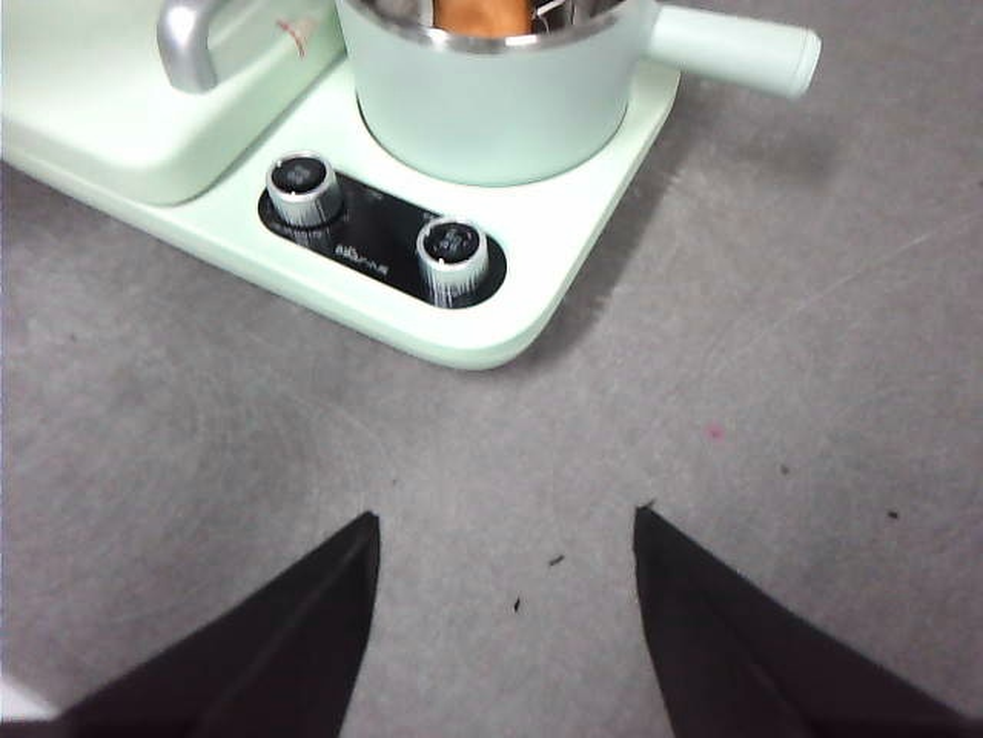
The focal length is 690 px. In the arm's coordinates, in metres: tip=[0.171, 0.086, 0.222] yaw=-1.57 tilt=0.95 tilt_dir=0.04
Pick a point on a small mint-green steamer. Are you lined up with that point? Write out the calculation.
Small mint-green steamer: pixel (476, 111)
Where the gripper would land, going straight down: (525, 701)
Gap right in the picture ≈ -0.019 m
Gap up in the picture ≈ 0.233 m
Picture right, in the arm's axes = (cos(yaw), sin(yaw)) = (cos(-1.57), sin(-1.57)) = (0.001, -1.000)
Picture up, in the arm's axes = (-sin(yaw), cos(yaw)) = (1.000, 0.001)
Move = gap right × picture right + gap up × picture up = -0.019 × (0.001, -1.000) + 0.233 × (1.000, 0.001) = (0.233, 0.019) m
Goal = tip + move = (0.171, 0.086) + (0.233, 0.019) = (0.404, 0.105) m
Length of the move = √(0.233² + 0.019²) = 0.234 m
Lined up (within 0.02 m)? 0.234 ≥ 0.02, so no
